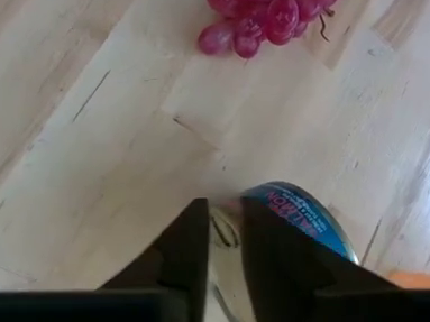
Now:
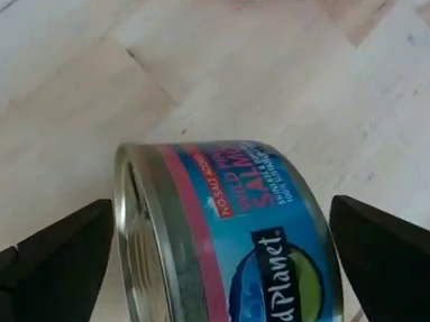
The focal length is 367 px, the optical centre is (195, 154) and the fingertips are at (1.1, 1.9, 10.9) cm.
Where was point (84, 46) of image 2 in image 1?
[143, 122]
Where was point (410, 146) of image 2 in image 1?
[380, 134]
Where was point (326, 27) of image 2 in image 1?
[309, 60]
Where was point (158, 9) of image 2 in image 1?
[187, 80]
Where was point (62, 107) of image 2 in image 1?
[139, 171]
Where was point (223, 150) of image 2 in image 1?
[277, 202]
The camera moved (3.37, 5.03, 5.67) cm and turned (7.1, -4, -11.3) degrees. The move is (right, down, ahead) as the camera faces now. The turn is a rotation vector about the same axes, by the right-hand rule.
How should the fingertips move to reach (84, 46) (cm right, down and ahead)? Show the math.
In image 1: (143, 122)
Lens distortion: small
Without the rotation = (143, 122) rotated by (-7.1, 4, 11.3) degrees = (172, 160)
Shift in y = 160 − 46 = 114 px
Pixels from centre = 160 − 154 = 6 px
Depth = (focal length × move down − pixels from centre × move ahead) / shift = (367 × 5.03 − 6 × 5.67) / 114 = (1846.01 − 34.02) / 114 = 1811.99 / 114 = 15.9 cm
Right of the camera = (x − centre x) × depth / focal length = (84 − 195) × 15.9 / 367 = -4.8 cm
Down from the camera = (y − centre y) × depth / focal length = (46 − 154) × 15.9 / 367 = -4.7 cm
Offset = (right, down, depth) − fingertips = (-4.8, -4.7, 15.9) − (1.1, 1.9, 10.9) = (-5.9, -6.6, 5.0) cm
Between the fingers? no
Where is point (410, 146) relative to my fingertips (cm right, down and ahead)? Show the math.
In image 1: (380, 134)
Lens distortion: small
Without the rotation = (380, 134) rotated by (-7.1, 4, 11.3) degrees = (411, 220)
Shift in y = 220 − 146 = 74 px
Pixels from centre = 220 − 154 = 66 px
Depth = (focal length × move down − pixels from centre × move ahead) / shift = (367 × 5.03 − 66 × 5.67) / 74 = (1846.01 − 374.22) / 74 = 1471.79 / 74 = 19.9 cm
Right of the camera = (x − centre x) × depth / focal length = (410 − 195) × 19.9 / 367 = 11.7 cm
Down from the camera = (y − centre y) × depth / focal length = (146 − 154) × 19.9 / 367 = -0.4 cm
Offset = (right, down, depth) − fingertips = (11.7, -0.4, 19.9) − (1.1, 1.9, 10.9) = (10.6, -2.3, 9.0) cm
Between the fingers? no
